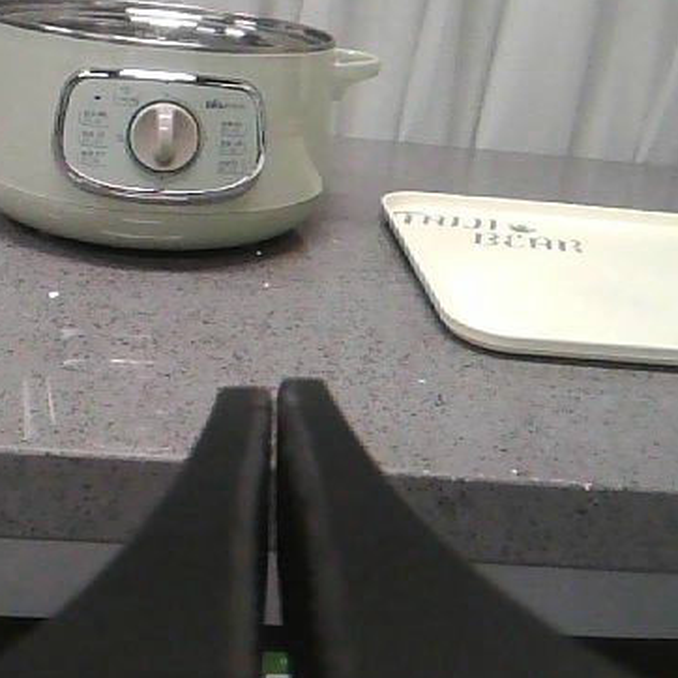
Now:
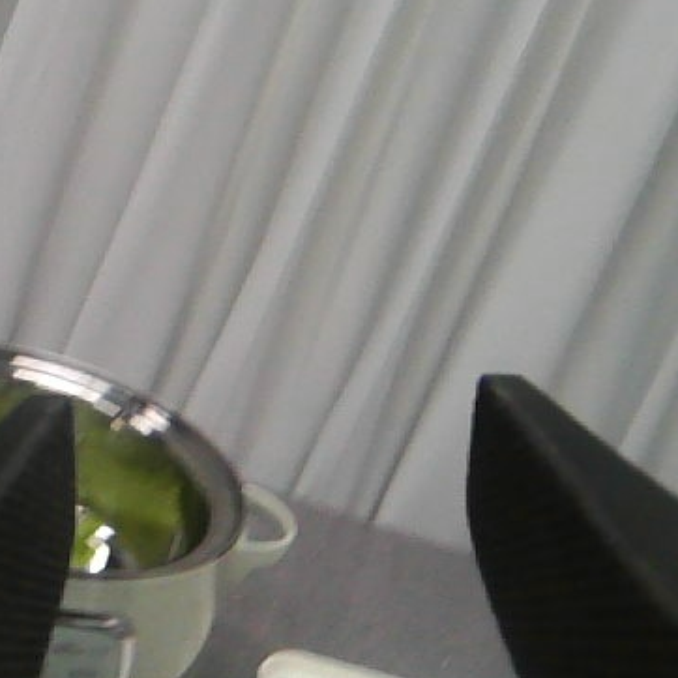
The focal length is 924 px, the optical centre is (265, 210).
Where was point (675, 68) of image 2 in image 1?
out of view
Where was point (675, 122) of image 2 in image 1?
out of view
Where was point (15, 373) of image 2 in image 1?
[137, 6]
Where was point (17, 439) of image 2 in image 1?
on the gripper
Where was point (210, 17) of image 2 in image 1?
out of view
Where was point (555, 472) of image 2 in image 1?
on the gripper
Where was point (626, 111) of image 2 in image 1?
out of view
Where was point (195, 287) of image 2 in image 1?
out of view
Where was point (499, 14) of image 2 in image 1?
out of view
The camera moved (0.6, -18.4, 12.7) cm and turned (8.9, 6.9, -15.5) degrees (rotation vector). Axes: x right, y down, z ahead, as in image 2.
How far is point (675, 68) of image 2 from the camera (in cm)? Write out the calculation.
Same point in image 1: out of view, so can't triangulate
Depth ≈ 84.1 cm
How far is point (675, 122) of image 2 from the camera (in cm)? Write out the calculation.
Same point in image 1: out of view, so can't triangulate
Depth ≈ 86.7 cm
